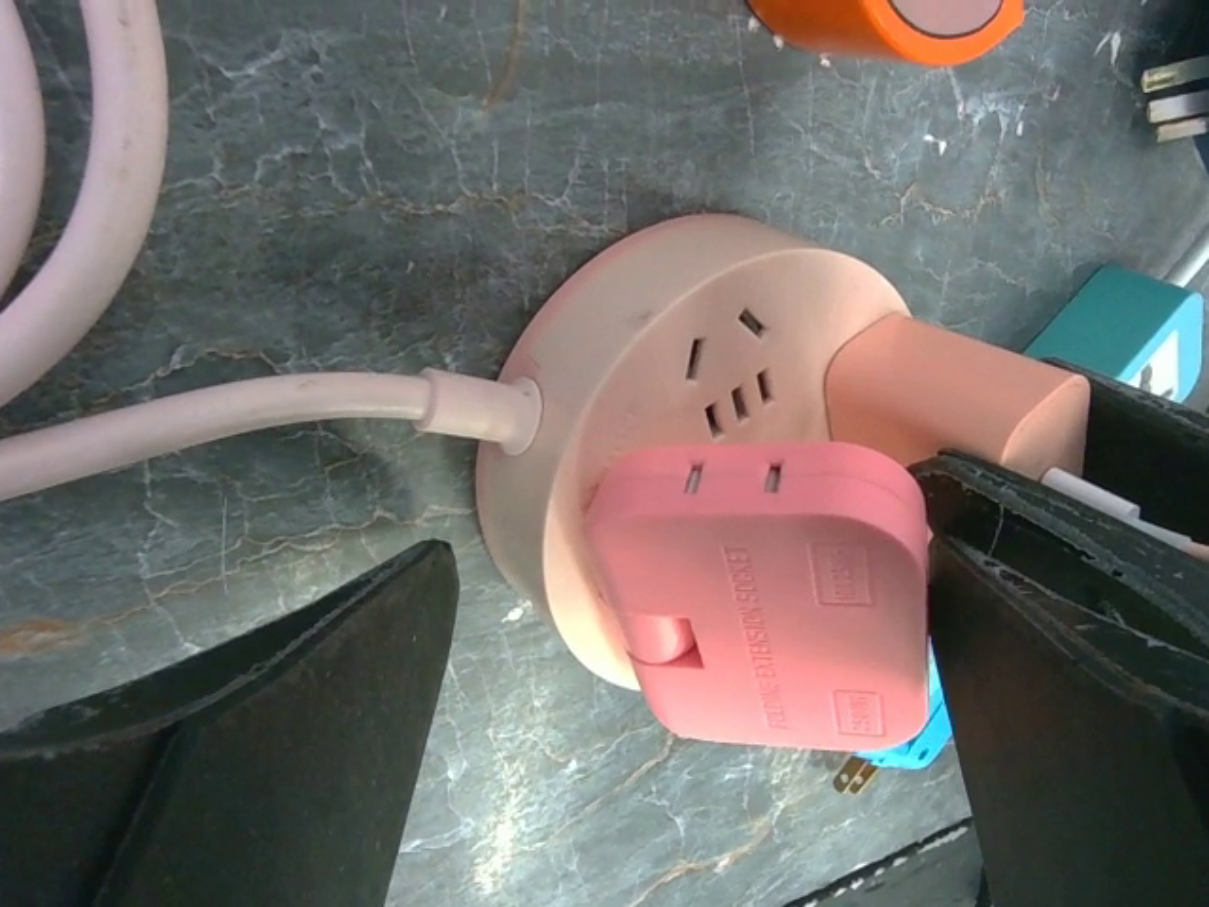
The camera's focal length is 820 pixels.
<question>To pick up the square pink plug at x=771, y=584, how wide is it across?
A: 0.444 m B: 0.107 m C: 0.053 m D: 0.218 m</question>
<answer>C</answer>
<question>Give an estimate of the distance between the square pink plug at x=771, y=584 and the round pale-pink socket at x=639, y=322.
A: 0.048 m B: 0.070 m</question>
<answer>A</answer>
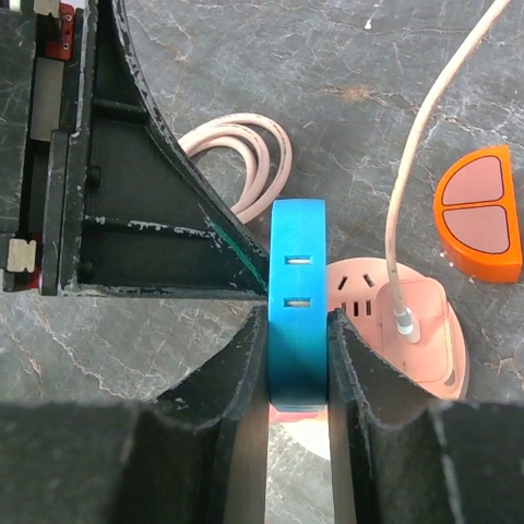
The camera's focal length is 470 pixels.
<question>To pick up the blue flat plastic plug at x=296, y=251, how wide is it across in m?</question>
<answer>0.016 m</answer>
<question>Give an estimate of the distance between the round pink plastic socket at x=353, y=296 and the blue flat plastic plug at x=296, y=251.
A: 0.159 m B: 0.098 m C: 0.256 m D: 0.061 m</question>
<answer>B</answer>
